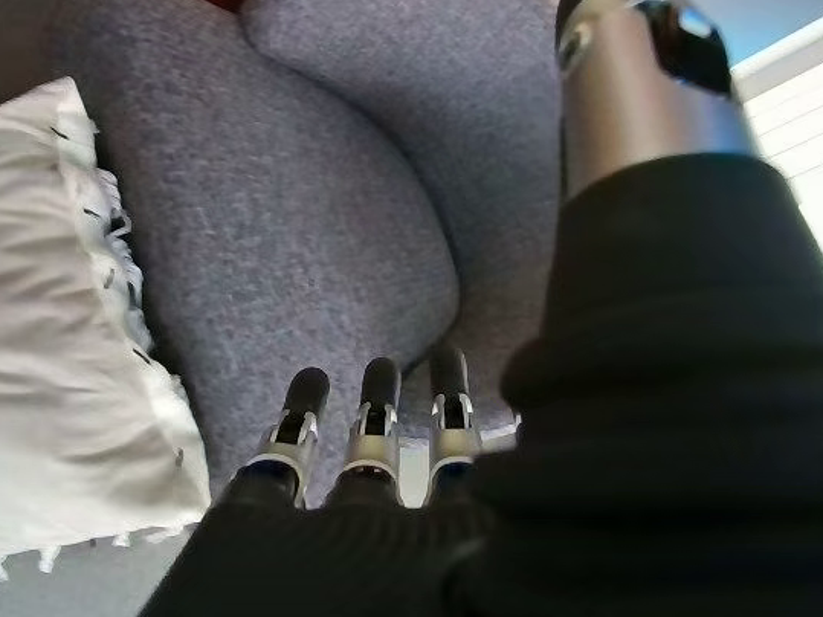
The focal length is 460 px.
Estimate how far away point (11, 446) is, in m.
0.329
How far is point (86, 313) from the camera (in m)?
0.364
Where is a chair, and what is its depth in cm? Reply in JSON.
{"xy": [312, 188], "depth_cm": 58.1}
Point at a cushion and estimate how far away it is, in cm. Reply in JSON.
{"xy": [35, 358], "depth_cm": 33.9}
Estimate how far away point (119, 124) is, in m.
0.452
